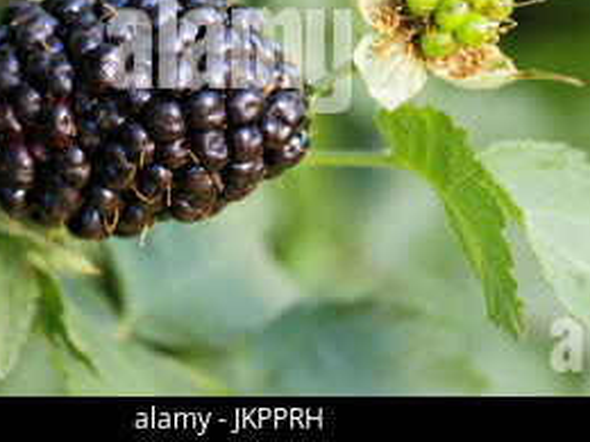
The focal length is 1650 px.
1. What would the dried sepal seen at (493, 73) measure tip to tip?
Estimated 0.012 m.
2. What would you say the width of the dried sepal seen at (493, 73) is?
I'd put it at 0.003 m.
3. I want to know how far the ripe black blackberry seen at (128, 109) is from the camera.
The ripe black blackberry seen at (128, 109) sits about 0.127 m away.
